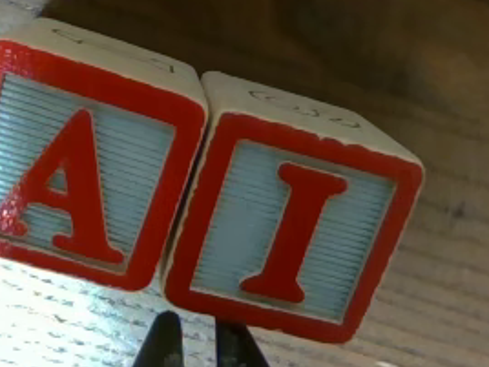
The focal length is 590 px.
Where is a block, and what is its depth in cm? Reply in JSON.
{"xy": [307, 183], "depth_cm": 7.8}
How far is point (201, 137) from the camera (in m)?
0.08
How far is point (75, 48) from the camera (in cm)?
8.0
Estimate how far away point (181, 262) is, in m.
0.08
